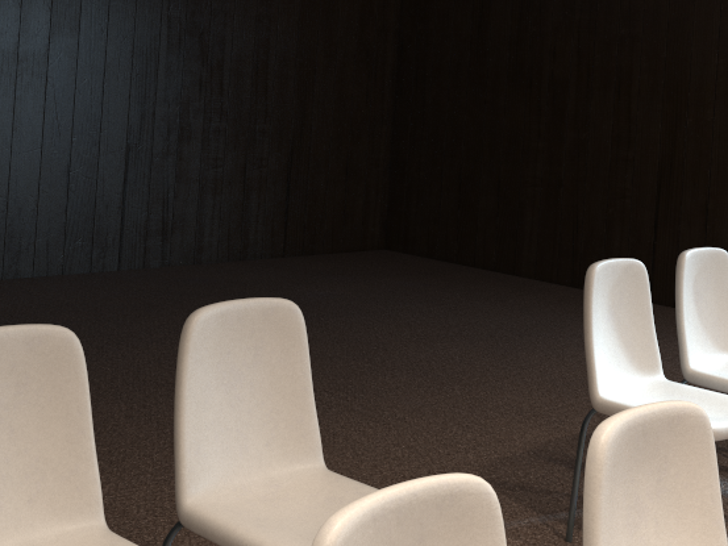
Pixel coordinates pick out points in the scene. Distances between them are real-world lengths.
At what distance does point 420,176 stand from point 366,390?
180 inches

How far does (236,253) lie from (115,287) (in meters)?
1.50

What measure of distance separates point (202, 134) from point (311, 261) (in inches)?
55.0

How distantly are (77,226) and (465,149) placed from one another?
3.18 meters

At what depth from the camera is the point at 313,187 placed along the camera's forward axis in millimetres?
9699

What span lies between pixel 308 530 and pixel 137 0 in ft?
20.7

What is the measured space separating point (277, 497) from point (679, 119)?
5.95 meters

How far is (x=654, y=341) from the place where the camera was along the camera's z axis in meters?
4.12

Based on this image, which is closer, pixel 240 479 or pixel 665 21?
pixel 240 479

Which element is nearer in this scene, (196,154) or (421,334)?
(421,334)

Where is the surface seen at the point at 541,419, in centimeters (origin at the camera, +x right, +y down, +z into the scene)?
(80, 65, 530)

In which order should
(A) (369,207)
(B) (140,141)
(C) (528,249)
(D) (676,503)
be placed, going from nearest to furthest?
1. (D) (676,503)
2. (B) (140,141)
3. (C) (528,249)
4. (A) (369,207)

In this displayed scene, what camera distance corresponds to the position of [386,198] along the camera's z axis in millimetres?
10289

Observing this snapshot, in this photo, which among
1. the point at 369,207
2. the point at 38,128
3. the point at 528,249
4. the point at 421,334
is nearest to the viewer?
the point at 421,334

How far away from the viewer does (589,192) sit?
8.70m

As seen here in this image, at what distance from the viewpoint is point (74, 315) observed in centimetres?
702

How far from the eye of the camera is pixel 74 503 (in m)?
2.60

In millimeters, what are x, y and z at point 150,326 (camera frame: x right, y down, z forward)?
(-1193, 286, 6800)

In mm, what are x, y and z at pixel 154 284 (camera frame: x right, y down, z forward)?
(-1405, 61, 8098)

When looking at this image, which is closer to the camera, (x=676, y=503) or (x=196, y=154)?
(x=676, y=503)

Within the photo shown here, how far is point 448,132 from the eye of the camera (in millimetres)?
9723

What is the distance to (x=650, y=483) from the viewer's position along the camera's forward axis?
2.14 metres

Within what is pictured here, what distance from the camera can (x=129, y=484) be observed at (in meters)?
4.28
